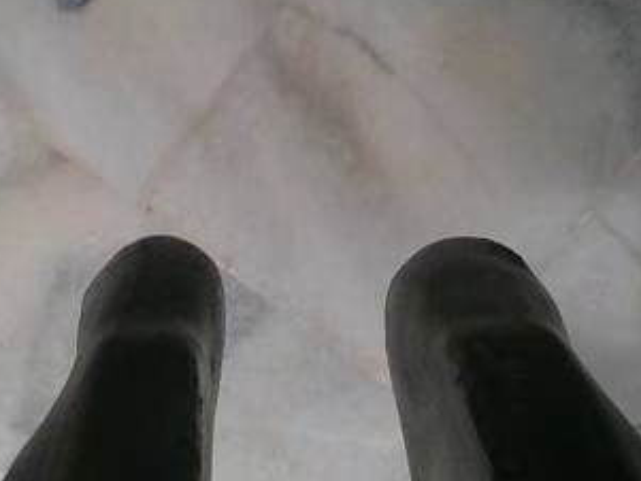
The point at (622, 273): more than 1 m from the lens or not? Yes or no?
No
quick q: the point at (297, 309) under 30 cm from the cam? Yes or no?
No
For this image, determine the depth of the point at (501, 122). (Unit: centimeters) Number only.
66.0
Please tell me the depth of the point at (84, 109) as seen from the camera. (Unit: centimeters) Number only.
70.2
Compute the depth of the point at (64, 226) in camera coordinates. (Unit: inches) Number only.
27.6
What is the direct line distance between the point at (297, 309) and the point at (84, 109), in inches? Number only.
9.2
